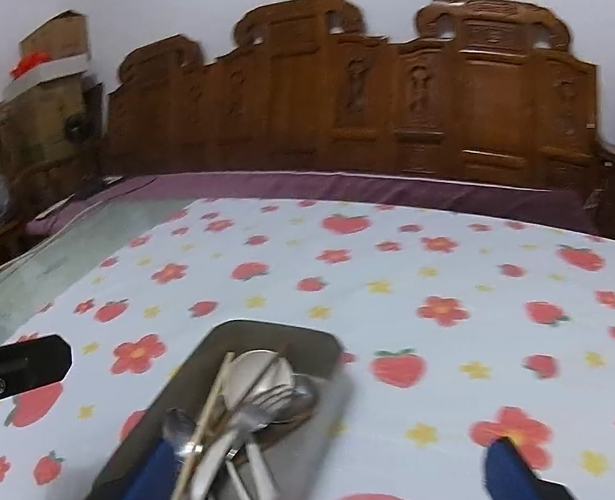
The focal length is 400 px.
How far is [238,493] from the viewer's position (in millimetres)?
246

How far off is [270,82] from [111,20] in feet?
3.572

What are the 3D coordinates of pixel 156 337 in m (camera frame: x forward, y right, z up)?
(0.434, -0.174, -0.094)

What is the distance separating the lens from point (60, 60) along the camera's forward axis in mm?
1590

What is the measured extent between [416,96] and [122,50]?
147.6 centimetres

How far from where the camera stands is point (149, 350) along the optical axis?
41.4cm

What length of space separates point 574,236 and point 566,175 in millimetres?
655

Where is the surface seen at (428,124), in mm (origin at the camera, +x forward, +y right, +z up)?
(1253, 387, 429)

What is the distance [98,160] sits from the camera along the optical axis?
188.4 centimetres

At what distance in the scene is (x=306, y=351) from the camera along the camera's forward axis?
0.336 meters

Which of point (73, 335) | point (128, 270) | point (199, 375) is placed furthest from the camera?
point (128, 270)

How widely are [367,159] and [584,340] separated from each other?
1.087 meters

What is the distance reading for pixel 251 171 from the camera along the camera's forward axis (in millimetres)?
1539

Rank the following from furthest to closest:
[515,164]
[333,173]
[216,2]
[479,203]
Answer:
[216,2], [333,173], [515,164], [479,203]

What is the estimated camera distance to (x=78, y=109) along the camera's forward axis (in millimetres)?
1772

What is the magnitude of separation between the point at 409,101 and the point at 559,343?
3.584 feet

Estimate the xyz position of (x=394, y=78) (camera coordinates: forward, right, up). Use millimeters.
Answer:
(1272, 281, 597)

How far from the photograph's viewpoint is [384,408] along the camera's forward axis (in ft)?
1.014

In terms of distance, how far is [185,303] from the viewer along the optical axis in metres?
0.494

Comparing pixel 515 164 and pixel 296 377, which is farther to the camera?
pixel 515 164

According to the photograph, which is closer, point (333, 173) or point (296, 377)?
point (296, 377)

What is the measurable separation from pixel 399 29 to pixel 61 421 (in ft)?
4.703
